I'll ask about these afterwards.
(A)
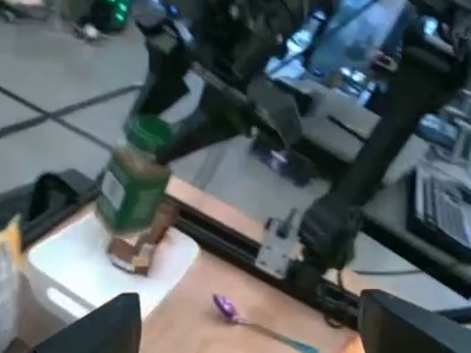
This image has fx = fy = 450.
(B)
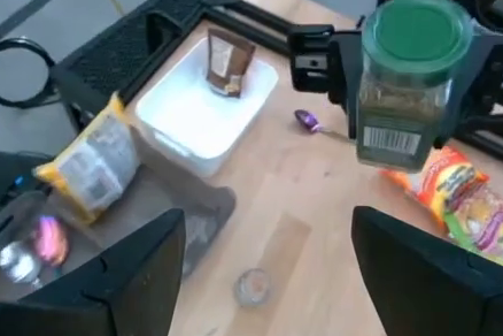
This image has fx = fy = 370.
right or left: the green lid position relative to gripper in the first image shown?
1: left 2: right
1: left
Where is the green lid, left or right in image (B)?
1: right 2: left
1: right
